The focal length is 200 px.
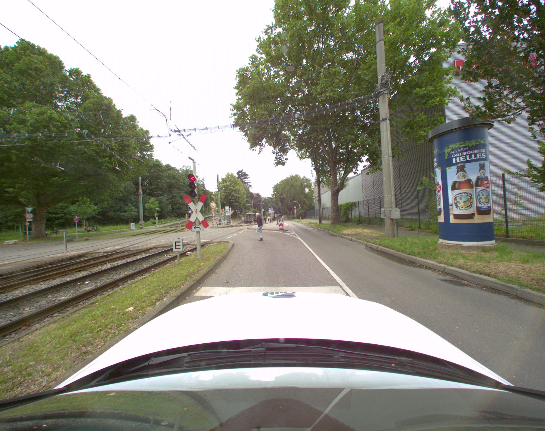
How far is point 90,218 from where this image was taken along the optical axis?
4760 cm

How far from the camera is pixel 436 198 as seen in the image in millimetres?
7186

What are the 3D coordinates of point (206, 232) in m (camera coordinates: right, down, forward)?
(-8.30, 2.16, 24.38)

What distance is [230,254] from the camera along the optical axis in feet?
27.5

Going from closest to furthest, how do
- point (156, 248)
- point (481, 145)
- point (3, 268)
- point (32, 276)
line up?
point (481, 145) < point (32, 276) < point (3, 268) < point (156, 248)

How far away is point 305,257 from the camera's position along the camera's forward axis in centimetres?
759

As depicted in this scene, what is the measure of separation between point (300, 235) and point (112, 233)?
3393 cm

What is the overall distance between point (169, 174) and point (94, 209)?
27988mm

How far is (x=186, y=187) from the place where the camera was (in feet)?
251

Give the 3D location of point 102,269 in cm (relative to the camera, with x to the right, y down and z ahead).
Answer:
(-650, 202, 760)

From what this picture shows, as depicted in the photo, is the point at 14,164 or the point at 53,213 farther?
the point at 53,213

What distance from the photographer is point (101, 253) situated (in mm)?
11791

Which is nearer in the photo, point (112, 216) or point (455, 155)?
point (455, 155)

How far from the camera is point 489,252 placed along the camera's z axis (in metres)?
5.98

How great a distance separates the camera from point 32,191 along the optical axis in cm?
2246

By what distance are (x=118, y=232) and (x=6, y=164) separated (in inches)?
688

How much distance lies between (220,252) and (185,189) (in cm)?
7219

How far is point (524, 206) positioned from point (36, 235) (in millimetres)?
47433

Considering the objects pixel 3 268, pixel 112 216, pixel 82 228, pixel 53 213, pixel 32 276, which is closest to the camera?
pixel 32 276

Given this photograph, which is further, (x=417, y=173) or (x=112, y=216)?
(x=112, y=216)

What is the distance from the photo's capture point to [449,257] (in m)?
5.81

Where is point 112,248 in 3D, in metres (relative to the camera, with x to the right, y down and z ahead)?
(-10.72, 2.19, 13.36)

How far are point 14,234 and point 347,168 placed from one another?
5065cm
